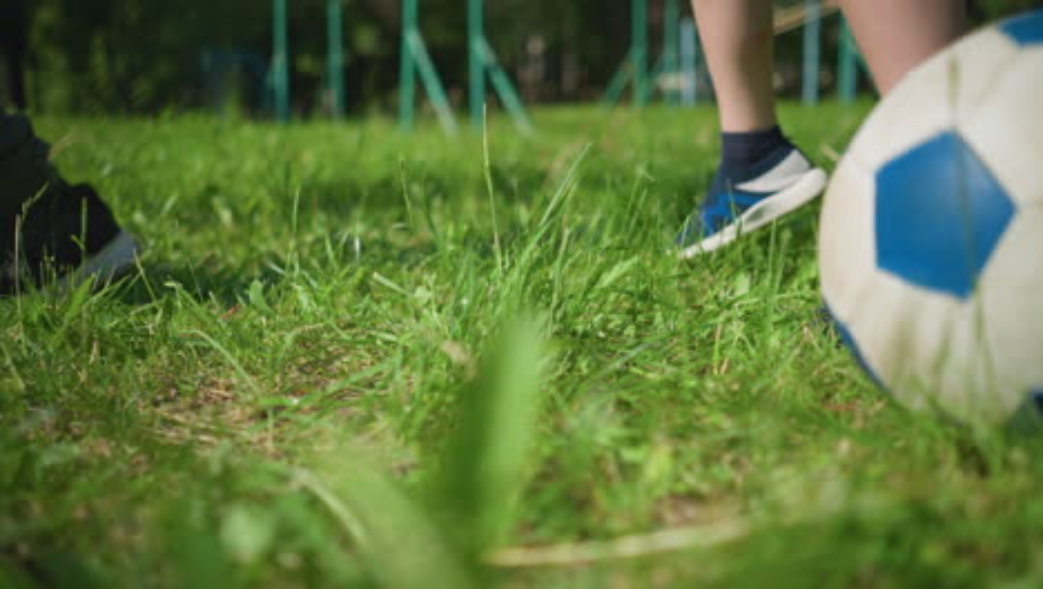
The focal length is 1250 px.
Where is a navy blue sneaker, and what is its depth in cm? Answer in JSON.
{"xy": [749, 199], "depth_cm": 146.9}
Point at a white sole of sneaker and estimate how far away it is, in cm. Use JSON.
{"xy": [763, 213], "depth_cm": 142.1}
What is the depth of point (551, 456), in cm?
98.9
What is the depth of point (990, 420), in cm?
92.8
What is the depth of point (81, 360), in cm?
118.4
